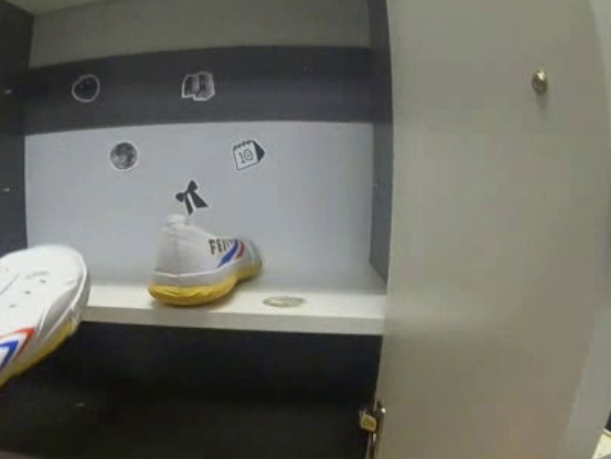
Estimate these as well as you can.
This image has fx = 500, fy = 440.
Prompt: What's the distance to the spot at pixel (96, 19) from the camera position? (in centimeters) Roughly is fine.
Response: 59 cm

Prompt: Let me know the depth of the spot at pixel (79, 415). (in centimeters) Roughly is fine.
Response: 50 cm

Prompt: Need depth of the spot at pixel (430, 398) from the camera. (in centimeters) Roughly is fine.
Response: 24 cm

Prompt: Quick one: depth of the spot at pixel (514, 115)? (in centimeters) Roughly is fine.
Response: 15 cm

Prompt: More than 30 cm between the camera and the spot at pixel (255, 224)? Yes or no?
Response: Yes

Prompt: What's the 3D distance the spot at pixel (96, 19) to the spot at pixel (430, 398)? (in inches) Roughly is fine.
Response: 26 in

